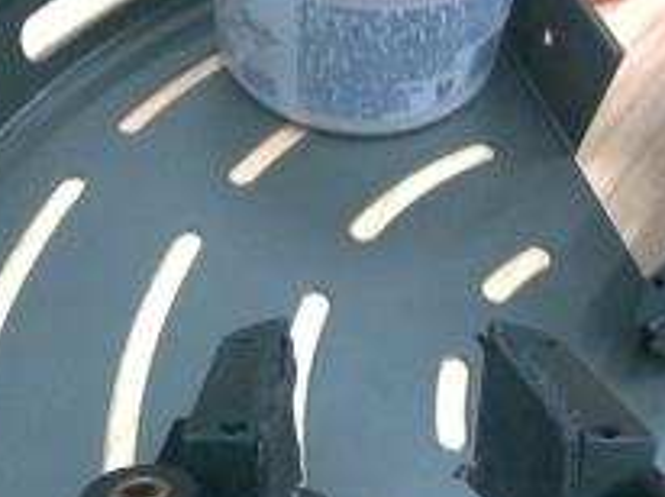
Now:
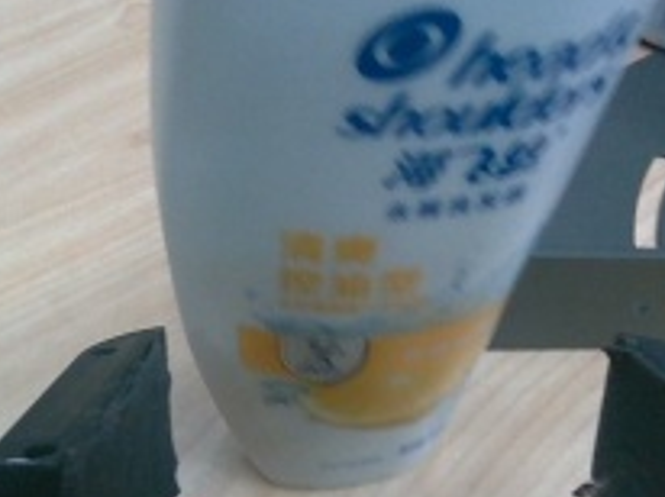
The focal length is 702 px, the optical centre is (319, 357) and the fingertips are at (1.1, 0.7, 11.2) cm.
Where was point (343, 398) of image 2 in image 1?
out of view
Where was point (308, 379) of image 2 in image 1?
out of view
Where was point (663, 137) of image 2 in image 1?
[320, 256]
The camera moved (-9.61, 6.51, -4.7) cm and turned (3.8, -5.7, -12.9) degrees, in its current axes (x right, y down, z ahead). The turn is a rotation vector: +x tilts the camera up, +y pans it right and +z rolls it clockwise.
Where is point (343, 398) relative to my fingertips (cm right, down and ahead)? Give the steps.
Match in image 1: out of view, so can't triangulate
Depth ≈ 12.7 cm
Right of the camera = (x - centre x) * depth / focal length = (343 - 319) * 12.7 / 702 = 0.4 cm
Down from the camera = (y - centre y) * depth / focal length = (398 - 357) * 12.7 / 702 = 0.7 cm
Offset = (right, down, depth) - fingertips = (0.4, 0.7, 12.7) - (1.1, 0.7, 11.2) = (-0.7, 0.0, 1.5) cm
Between the fingers? maybe
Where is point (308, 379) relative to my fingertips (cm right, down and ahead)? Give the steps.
Match in image 1: out of view, so can't triangulate
Depth ≈ 12.1 cm
Right of the camera = (x - centre x) * depth / focal length = (308 - 319) * 12.1 / 702 = -0.2 cm
Down from the camera = (y - centre y) * depth / focal length = (379 - 357) * 12.1 / 702 = 0.4 cm
Offset = (right, down, depth) - fingertips = (-0.2, 0.4, 12.1) - (1.1, 0.7, 11.2) = (-1.3, -0.3, 0.9) cm
Between the fingers? maybe
